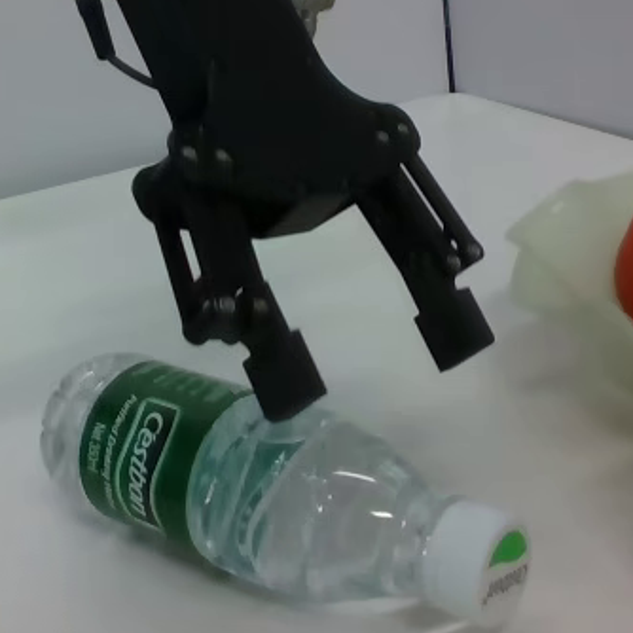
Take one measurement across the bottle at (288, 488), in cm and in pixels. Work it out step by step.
Physical size: about 5.7 cm
Opposite edges: (252, 580), (320, 410)
Size in pixels = sqrt((320 - 252)^2 + (580 - 410)^2) = 183 px
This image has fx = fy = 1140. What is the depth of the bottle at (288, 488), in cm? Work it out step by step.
Distance = focal length * physical size / size in pixels = 1140 * 5.7 / 183 = 35.5 cm
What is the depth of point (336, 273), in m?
0.630
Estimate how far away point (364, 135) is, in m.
0.337
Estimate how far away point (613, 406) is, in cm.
45.4
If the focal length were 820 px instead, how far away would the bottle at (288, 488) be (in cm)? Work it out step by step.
Distance = focal length * physical size / size in pixels = 820 * 5.7 / 183 = 25.5 cm
